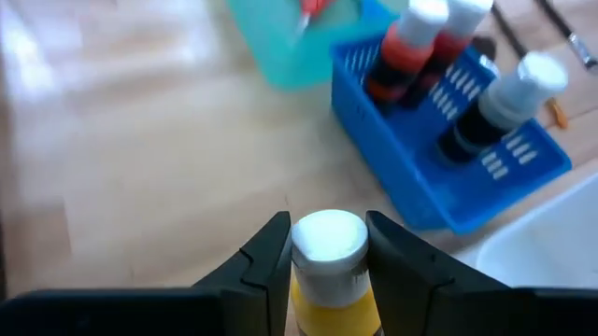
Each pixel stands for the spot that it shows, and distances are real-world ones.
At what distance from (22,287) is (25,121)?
0.116 metres

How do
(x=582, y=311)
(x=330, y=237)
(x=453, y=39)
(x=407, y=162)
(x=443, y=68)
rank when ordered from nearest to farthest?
(x=582, y=311)
(x=330, y=237)
(x=407, y=162)
(x=453, y=39)
(x=443, y=68)

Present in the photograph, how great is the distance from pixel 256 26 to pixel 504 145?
23.9cm

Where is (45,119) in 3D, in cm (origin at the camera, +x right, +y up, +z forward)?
(-18.6, 3.7, 21.7)

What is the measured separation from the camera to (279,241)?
0.263 ft

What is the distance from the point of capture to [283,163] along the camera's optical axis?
23.1cm

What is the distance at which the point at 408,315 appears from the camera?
2.75 inches

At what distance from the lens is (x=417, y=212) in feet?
0.648

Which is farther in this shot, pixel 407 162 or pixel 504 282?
pixel 504 282

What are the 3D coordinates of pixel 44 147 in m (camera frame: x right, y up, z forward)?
(-0.179, 0.016, 0.208)

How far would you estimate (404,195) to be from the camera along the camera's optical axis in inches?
7.97

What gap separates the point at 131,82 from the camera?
242 millimetres

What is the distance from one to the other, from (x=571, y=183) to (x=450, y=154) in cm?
13.2

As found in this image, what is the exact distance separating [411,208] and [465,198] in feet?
0.230

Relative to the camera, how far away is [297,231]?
0.323ft

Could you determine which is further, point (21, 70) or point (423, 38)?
point (21, 70)

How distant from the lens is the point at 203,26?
0.280m
